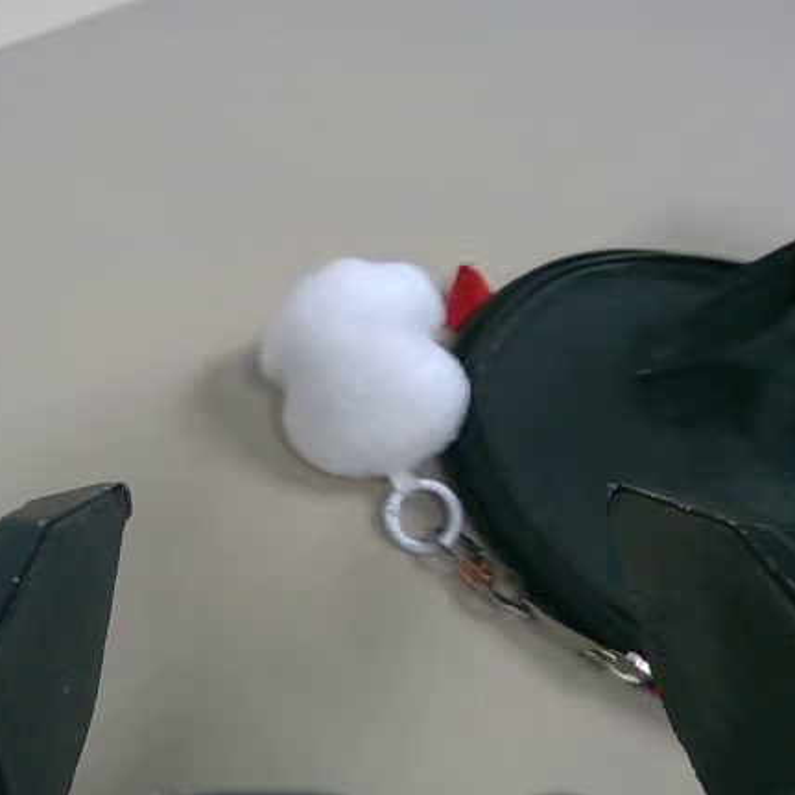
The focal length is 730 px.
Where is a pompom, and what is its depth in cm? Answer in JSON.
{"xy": [364, 367], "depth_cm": 19.1}
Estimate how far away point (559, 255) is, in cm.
27.0
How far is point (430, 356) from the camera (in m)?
0.20
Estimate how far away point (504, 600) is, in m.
0.19
